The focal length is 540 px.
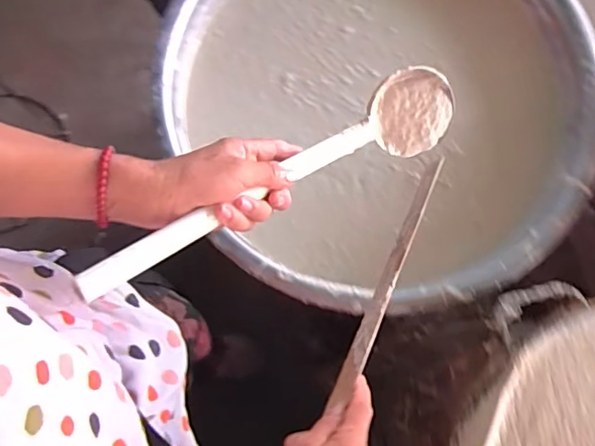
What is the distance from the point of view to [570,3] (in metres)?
0.740

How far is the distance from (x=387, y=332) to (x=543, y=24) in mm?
552

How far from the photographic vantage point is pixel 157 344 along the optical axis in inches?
19.49

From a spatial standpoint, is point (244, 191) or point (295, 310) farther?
point (295, 310)

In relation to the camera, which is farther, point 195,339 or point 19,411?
point 195,339

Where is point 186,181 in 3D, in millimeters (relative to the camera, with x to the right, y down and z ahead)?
(-83, -31, 407)

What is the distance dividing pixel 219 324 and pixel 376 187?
2.240 feet

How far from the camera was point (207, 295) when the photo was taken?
1.296 m

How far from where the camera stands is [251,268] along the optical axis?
25.45 inches

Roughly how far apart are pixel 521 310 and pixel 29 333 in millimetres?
490

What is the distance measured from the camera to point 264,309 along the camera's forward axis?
50.89 inches

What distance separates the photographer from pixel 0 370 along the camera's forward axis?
291 mm

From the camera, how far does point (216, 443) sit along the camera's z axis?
45.96 inches

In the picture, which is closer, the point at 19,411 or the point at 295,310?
the point at 19,411

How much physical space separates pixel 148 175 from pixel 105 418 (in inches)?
6.88

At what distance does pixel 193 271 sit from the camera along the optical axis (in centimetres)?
128.1

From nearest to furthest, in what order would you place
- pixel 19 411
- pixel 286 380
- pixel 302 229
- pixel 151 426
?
pixel 19 411
pixel 151 426
pixel 302 229
pixel 286 380

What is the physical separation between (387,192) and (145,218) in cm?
39.7

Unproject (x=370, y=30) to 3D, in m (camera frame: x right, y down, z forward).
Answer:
(0.107, -0.279, 0.790)

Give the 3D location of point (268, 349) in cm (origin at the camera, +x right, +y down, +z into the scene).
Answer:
(-6.8, 29.6, 126.7)

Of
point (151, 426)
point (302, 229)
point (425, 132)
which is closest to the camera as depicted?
point (151, 426)

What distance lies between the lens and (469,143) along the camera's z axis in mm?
753

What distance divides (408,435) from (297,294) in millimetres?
279
